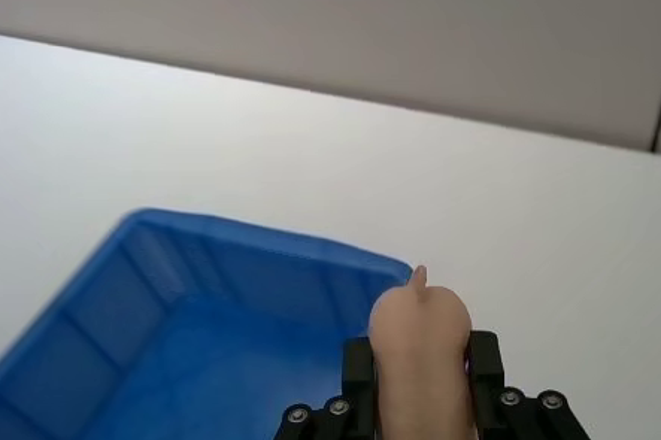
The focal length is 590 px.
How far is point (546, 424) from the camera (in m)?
0.146
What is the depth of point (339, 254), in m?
0.295
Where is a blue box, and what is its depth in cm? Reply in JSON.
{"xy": [94, 342], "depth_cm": 31.8}
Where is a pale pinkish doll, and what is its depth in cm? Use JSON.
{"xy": [418, 364], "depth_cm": 16.2}
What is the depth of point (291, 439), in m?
0.141
